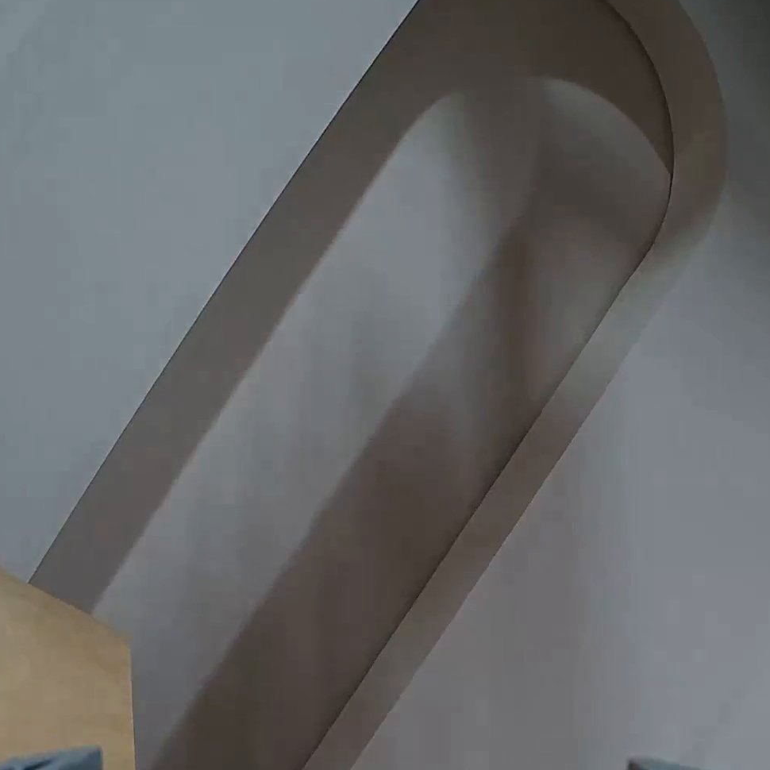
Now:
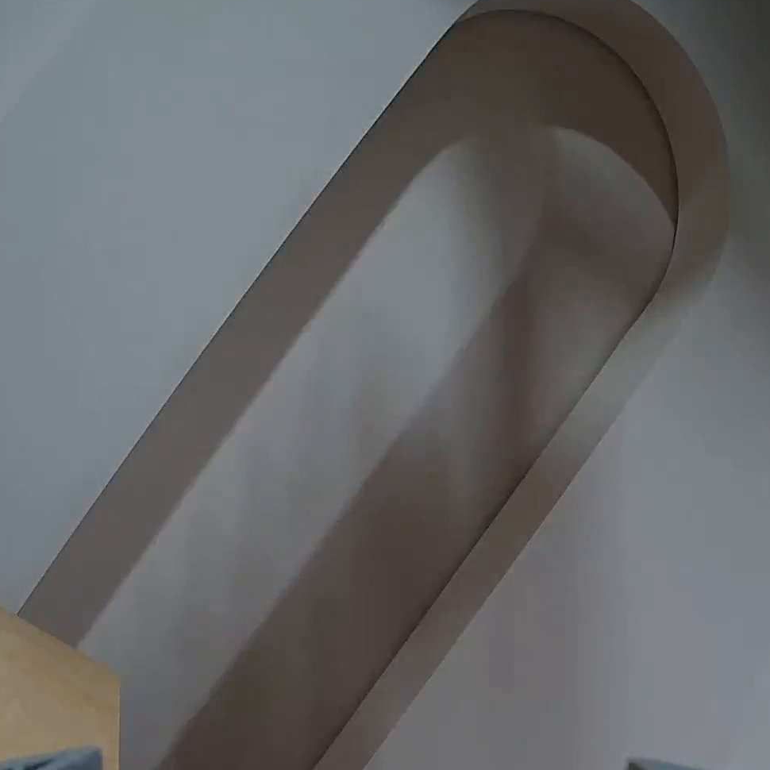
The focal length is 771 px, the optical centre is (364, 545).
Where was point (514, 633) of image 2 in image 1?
[522, 590]
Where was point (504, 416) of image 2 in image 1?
[504, 373]
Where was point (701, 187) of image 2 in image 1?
[696, 134]
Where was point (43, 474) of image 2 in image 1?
[43, 448]
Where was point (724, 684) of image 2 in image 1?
[733, 635]
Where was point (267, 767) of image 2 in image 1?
[279, 733]
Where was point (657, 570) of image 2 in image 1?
[663, 523]
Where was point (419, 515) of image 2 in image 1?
[422, 476]
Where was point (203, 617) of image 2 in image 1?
[210, 586]
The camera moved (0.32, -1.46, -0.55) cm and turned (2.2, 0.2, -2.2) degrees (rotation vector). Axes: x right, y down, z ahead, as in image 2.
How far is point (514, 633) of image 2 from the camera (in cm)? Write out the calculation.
Match in image 1: (522, 590)
Lens distortion: small
With the camera's turn undone = (522, 590) rotated by (-2.2, -0.2, 2.2) degrees = (517, 626)
Shift in y = 626 - 633 = -7 px, too small to triangulate
Depth by eye: about 171.3 cm
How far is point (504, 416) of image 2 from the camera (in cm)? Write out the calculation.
Match in image 1: (504, 373)
Lens distortion: small
With the camera's turn undone = (504, 373) rotated by (-2.2, -0.2, 2.2) degrees = (506, 409)
Shift in y = 409 - 416 = -7 px, too small to triangulate
Depth by eye: about 179.3 cm
